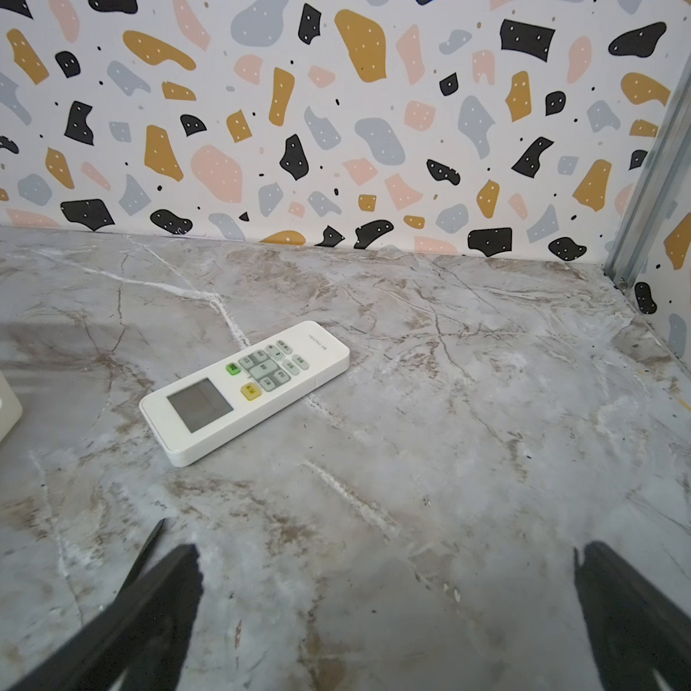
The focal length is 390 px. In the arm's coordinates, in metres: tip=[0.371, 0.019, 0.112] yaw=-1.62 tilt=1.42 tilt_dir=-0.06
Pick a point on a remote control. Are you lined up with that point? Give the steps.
Remote control: pixel (217, 401)
Where the gripper would land if lowered straight down: below the image
Gap right in the image ~ -0.100 m
Gap up in the image ~ 0.128 m
Image right, in the arm's axes = (cos(yaw), sin(yaw)) = (cos(-1.62), sin(-1.62)) = (-0.049, -0.999)
Image up, in the arm's axes = (-sin(yaw), cos(yaw)) = (0.999, -0.049)
Move = gap right * image right + gap up * image up = -0.100 * (-0.049, -0.999) + 0.128 * (0.999, -0.049) = (0.133, 0.094) m
New position = tip + move = (0.371, 0.019) + (0.133, 0.094) = (0.504, 0.113) m
Length of the move = sqrt(0.133**2 + 0.094**2) = 0.163 m
Lined up (within 0.02 m)? 0.163 >= 0.02, so no
